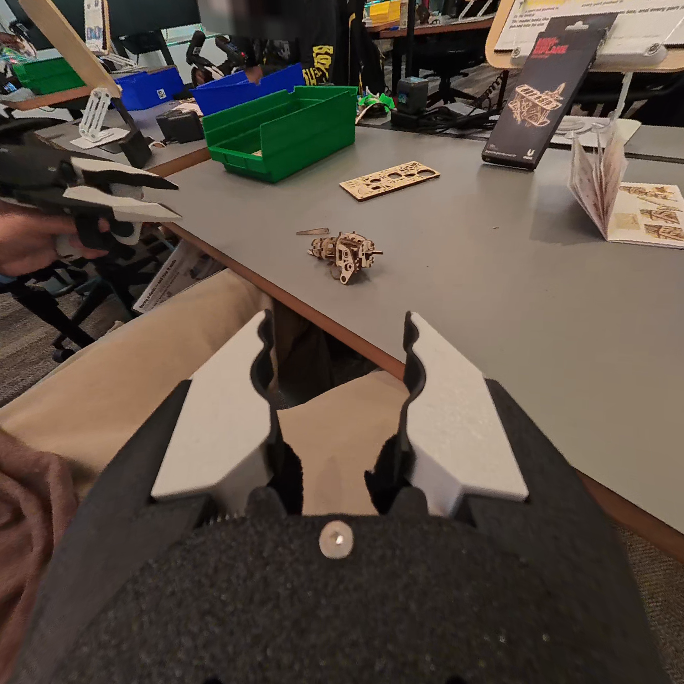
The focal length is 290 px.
### How long would a straight line from point [661, 31] to the open instruction booklet located at [625, 200] be?
Somewhere around 0.244m.

### Next, the distance between point [122, 354] and point [98, 333].
My estimate is 1.280m.

### I'd like the distance from the camera to the open instruction booklet located at [625, 200].
Roughly 0.398m from the viewpoint.

### Point [140, 62] farther than point [122, 354] by?
My estimate is 2.497m.

### Measure how much further back point [201, 212] is relative to point [492, 438].
Looks like 0.479m.

